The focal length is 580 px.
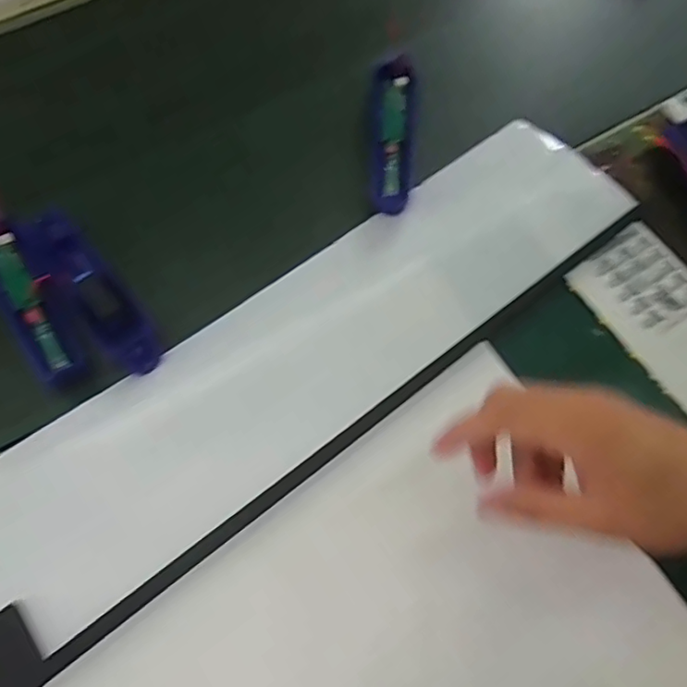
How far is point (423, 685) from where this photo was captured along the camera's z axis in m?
0.383

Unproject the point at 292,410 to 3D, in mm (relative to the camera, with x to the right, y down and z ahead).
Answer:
(-39, 52, 444)

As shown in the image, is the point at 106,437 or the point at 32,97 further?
the point at 32,97

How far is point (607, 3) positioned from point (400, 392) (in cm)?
54.9

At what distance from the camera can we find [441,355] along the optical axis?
434 mm

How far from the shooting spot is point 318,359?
1.463 feet

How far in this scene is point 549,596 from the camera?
378mm

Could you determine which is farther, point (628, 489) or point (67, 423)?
point (67, 423)

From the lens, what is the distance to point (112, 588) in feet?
1.229

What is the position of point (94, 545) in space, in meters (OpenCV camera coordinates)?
(-0.164, 0.132, 0.380)

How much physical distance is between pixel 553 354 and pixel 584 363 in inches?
0.90

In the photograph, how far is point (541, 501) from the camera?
0.293 meters

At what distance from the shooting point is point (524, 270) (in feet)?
1.423

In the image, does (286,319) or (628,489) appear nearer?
(628,489)

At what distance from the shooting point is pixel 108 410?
41.0 cm

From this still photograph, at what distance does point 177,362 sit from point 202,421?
47 millimetres

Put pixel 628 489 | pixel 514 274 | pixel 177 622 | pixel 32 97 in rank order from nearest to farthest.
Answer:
1. pixel 628 489
2. pixel 177 622
3. pixel 514 274
4. pixel 32 97

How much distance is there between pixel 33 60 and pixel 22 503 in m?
0.385

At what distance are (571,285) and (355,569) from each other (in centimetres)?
26.6

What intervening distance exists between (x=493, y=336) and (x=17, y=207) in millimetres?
425

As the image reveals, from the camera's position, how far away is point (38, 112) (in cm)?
50.9

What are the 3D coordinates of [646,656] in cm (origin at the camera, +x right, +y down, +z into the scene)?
(18.3, 18.9, 35.1)

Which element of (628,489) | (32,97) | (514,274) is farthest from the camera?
(32,97)
